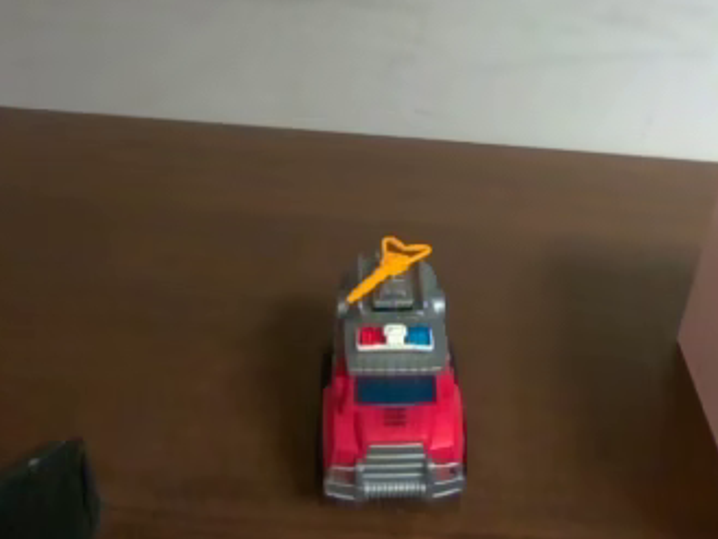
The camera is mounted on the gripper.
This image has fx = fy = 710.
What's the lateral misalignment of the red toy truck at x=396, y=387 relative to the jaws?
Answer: left 1.5 cm
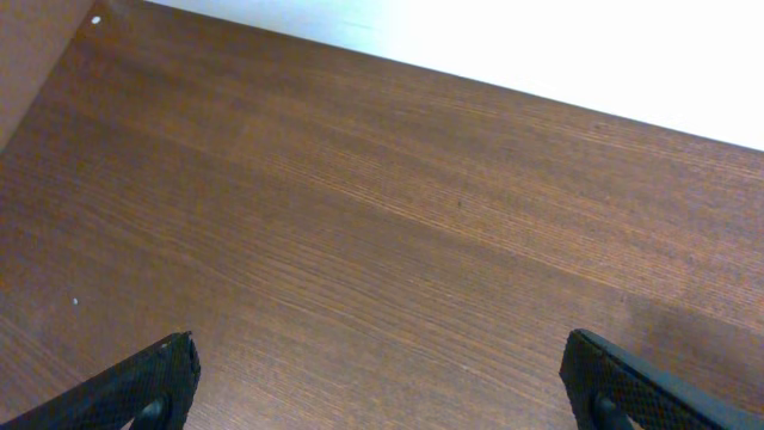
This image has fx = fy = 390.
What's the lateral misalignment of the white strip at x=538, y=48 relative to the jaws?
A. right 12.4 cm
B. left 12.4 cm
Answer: A. right 12.4 cm
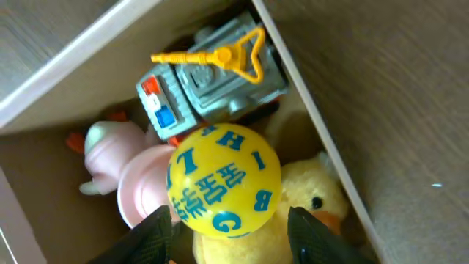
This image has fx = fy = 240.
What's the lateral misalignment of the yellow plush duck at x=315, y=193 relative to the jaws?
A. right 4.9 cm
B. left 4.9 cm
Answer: A. right 4.9 cm
